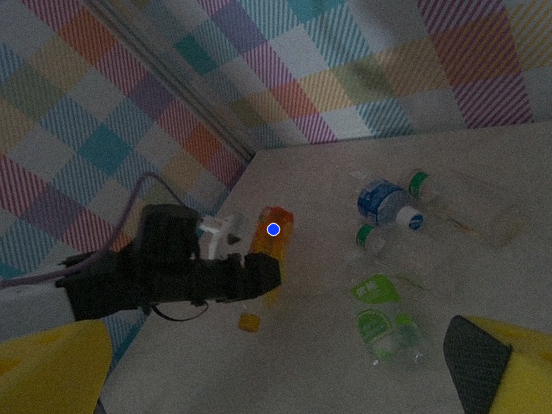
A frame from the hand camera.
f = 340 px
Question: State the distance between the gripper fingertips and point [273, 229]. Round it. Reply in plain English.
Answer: Distance from the fingertips to point [273, 229]: 44 cm.

